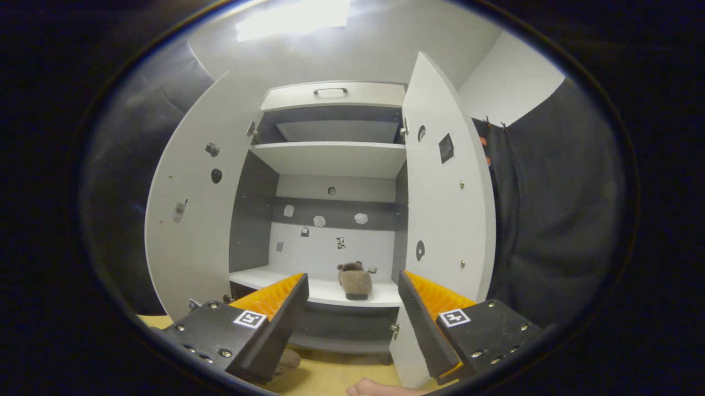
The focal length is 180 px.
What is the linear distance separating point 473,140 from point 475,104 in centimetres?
190.4

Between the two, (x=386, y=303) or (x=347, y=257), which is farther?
(x=347, y=257)

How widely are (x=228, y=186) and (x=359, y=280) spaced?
43.0 cm

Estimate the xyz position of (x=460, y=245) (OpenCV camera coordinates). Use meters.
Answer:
(0.117, 0.054, 0.163)

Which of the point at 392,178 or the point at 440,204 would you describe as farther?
the point at 392,178

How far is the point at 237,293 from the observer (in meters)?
0.389

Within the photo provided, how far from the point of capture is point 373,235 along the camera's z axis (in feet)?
2.135

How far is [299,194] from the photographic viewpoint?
70.9 centimetres

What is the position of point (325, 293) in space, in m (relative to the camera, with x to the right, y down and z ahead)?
(-0.071, 0.267, 0.395)

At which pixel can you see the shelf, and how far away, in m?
(327, 291), 0.411 m

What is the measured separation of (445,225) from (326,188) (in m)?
0.566

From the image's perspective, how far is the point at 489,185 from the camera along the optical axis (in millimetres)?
134

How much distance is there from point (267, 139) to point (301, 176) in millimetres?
237

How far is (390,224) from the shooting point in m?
0.657

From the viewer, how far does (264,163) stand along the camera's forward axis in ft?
1.907

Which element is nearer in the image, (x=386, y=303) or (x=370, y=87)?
(x=386, y=303)

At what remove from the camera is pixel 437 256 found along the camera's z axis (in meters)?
0.213

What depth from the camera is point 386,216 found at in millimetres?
667
